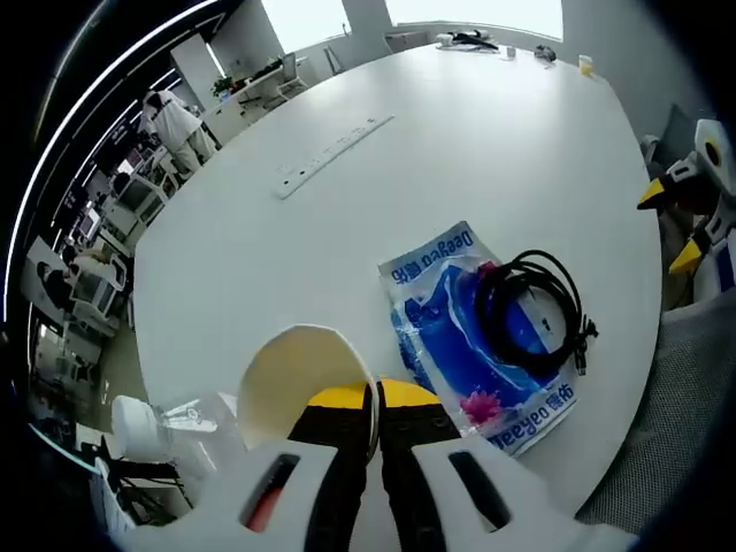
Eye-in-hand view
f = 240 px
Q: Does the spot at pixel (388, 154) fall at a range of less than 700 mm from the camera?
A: yep
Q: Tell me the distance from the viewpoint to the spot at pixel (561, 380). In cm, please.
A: Roughly 14.9 cm.
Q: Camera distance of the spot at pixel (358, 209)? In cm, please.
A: Looks like 31.2 cm.
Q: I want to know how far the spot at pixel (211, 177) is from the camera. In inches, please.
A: About 21.5 in from the camera.
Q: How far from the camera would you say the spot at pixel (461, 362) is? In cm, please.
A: Looks like 16.9 cm.
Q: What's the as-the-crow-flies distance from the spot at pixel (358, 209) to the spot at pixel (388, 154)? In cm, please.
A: Somewhere around 13.0 cm.
